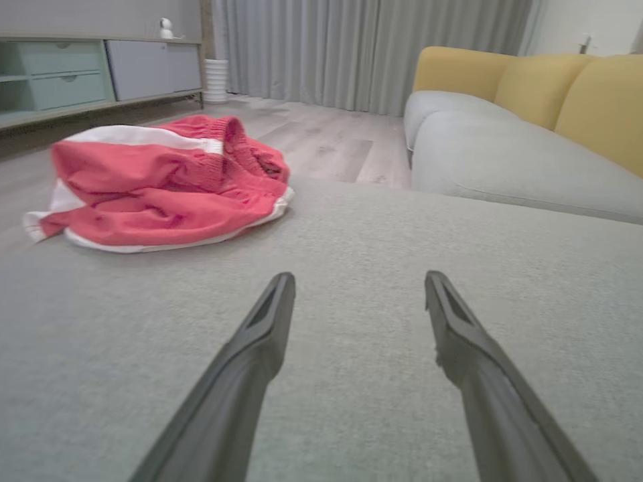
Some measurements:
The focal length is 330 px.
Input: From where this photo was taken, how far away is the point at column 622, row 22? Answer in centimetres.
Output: 147.5 cm.
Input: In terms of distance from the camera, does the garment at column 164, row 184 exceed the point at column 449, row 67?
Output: No.
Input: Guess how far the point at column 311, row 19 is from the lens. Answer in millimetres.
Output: 3341 mm.
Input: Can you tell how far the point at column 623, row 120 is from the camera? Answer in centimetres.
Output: 94.2 cm.
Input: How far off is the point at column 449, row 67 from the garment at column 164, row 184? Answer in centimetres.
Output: 280.6 cm.
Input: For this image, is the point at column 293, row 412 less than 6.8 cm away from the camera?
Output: No.
